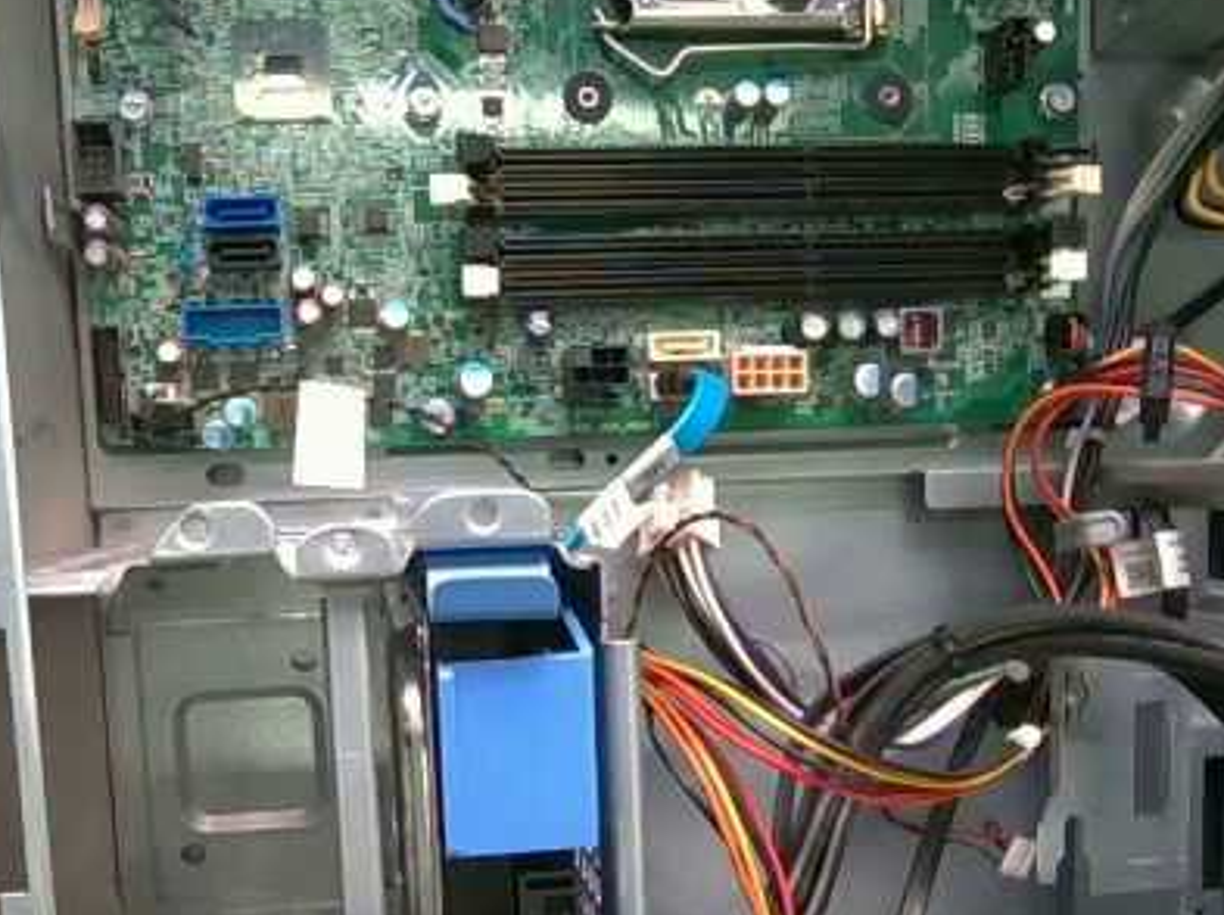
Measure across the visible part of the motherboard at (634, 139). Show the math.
Real size ≈ 24.4 cm
Edge pixels: (72, 154), (1075, 128)
Size in the image = √((1075 − 72)² + (154 − 128)²) = 1003 px
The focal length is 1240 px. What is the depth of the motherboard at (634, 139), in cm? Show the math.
Depth = focal length × real size ÷ size in the image = 1240 × 24.4 ÷ 1003 = 30.2 cm
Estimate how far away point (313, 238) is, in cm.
28.8
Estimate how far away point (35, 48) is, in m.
0.26
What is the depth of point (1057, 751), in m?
0.28
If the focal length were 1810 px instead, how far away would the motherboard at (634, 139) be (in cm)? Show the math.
Depth = focal length × real size ÷ size in the image = 1810 × 24.4 ÷ 1003 = 44.0 cm
